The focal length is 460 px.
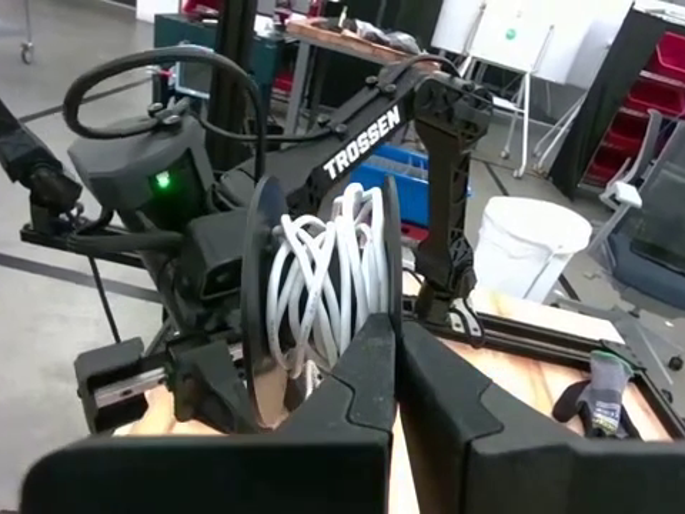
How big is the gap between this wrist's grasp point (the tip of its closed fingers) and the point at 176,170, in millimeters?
219

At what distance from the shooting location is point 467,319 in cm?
73.1

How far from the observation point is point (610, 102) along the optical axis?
3894mm

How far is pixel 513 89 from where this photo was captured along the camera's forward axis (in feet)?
14.966

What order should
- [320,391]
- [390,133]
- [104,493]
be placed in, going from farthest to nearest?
[390,133] → [320,391] → [104,493]

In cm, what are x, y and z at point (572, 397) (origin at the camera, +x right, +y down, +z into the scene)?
(33.5, 20.4, 66.0)

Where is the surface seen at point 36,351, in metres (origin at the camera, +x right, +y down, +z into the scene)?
(-0.962, 0.298, 1.457)

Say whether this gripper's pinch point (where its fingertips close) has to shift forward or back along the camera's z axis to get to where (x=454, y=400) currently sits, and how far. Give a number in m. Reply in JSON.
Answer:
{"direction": "back", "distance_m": 0.041}

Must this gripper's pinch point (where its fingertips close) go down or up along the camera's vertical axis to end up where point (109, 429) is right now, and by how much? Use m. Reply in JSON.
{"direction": "down", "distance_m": 0.081}

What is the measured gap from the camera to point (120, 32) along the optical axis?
16.972ft

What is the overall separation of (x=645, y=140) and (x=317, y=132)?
3.571 m

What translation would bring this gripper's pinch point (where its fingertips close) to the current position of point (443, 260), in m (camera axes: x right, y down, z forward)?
(0.133, -0.014, 0.556)

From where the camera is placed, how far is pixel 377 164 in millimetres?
2075

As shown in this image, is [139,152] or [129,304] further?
[129,304]

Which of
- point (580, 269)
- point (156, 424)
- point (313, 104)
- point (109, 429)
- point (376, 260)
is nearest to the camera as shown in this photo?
point (376, 260)

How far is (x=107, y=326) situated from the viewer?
1612 millimetres

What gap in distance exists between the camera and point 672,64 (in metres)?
3.790

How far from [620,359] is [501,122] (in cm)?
459.4

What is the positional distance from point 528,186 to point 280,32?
2806 millimetres

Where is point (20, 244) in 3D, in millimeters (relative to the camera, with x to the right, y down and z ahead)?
(-1297, -49, 1872)

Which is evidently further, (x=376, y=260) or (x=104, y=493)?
(x=376, y=260)

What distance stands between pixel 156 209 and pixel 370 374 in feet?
0.814

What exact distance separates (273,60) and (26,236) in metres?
1.740

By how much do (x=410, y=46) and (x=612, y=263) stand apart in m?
1.344

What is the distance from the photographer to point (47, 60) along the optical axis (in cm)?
392.0

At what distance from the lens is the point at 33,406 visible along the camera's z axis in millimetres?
1298

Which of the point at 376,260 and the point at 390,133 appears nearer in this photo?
the point at 376,260
